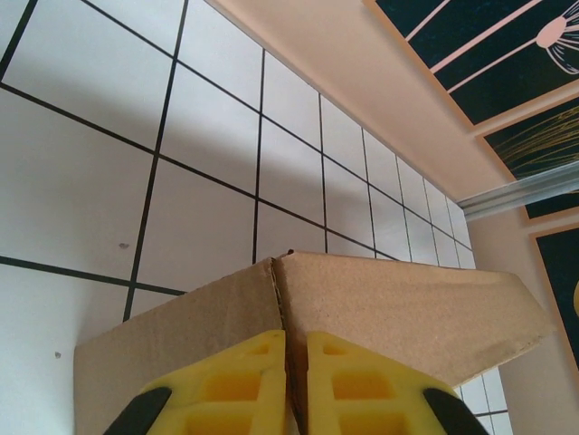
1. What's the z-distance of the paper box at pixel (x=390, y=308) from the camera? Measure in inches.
5.2 inches or so.
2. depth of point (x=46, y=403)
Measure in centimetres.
The depth is 17.9 centimetres.
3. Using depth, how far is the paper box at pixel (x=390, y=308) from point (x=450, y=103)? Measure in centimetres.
Roughly 52.4 centimetres in a straight line.
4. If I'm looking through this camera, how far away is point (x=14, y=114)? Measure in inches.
8.2 inches.
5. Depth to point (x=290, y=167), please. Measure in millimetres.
The depth is 385 millimetres.
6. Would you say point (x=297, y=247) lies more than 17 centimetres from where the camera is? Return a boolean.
true
